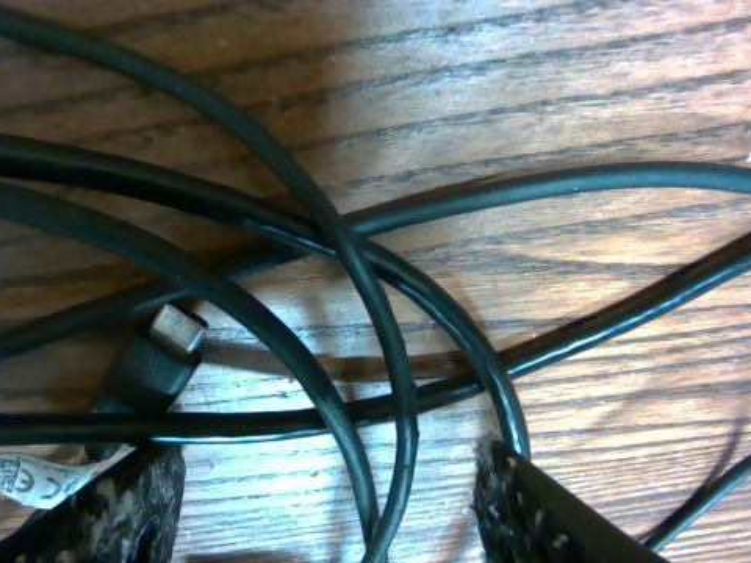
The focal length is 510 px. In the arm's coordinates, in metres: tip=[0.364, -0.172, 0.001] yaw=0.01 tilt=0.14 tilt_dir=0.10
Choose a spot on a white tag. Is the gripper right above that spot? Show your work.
White tag: pixel (38, 482)
Where the gripper would land: (331, 462)
Error right in the picture: about -0.051 m
Error up in the picture: about 0.004 m
Picture right, in the arm's axes = (cos(yaw), sin(yaw)) = (cos(0.01), sin(0.01)) = (1.000, 0.010)
Picture up, in the arm's axes = (-sin(yaw), cos(yaw)) = (-0.010, 1.000)
Move = error right * picture right + error up * picture up = -0.051 * (1.000, 0.010) + 0.004 * (-0.010, 1.000) = (-0.051, 0.003) m
Goal = tip + move = (0.364, -0.172) + (-0.051, 0.003) = (0.313, -0.169) m
Length of the move = sqrt((-0.051)^2 + 0.003^2) = 0.051 m
Lined up (within 0.02 m)? 0.051 >= 0.02, so no
